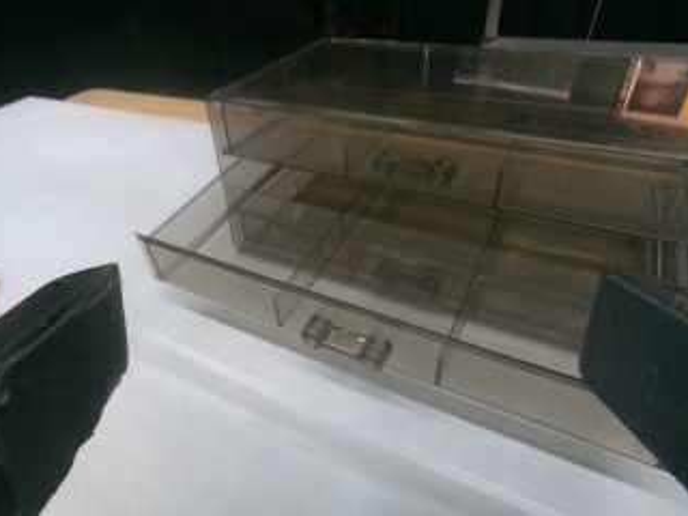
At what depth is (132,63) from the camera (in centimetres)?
141.8

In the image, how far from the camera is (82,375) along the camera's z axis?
2.77 inches

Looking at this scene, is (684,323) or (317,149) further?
(317,149)

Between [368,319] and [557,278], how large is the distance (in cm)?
9.5

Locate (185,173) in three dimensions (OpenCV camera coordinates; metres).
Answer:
(-0.138, -0.074, 0.397)

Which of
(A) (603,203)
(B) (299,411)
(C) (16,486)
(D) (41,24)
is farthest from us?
(D) (41,24)

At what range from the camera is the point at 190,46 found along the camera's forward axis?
1.39 meters

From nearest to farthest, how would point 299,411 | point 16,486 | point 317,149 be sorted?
point 16,486 → point 299,411 → point 317,149

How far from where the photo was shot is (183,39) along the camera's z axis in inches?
54.39

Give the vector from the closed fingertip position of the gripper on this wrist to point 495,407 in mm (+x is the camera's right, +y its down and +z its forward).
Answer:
(56, 49, 64)

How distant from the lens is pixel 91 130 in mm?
486

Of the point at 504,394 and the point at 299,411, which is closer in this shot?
the point at 504,394

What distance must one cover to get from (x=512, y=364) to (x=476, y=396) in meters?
0.03

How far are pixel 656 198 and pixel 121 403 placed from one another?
24.1cm

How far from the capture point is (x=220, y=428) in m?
0.20

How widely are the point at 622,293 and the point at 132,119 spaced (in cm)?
53.1

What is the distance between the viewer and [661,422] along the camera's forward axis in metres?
0.08

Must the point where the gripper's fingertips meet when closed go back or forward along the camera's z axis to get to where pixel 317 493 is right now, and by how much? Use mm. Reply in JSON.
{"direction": "forward", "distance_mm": 70}

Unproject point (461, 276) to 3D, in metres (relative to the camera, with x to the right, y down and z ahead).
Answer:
(0.057, 0.009, 0.235)

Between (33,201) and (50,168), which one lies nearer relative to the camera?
(33,201)

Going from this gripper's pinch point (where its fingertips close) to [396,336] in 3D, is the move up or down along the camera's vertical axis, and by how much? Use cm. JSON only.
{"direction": "down", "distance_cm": 2.3}

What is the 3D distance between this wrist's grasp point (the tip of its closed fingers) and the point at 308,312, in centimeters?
8.1

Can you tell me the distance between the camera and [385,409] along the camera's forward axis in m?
0.21

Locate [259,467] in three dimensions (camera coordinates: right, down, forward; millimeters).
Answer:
(-35, 87, 191)

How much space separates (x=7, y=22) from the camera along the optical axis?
945mm

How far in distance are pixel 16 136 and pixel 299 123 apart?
0.43 metres

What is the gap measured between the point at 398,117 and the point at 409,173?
0.03 meters
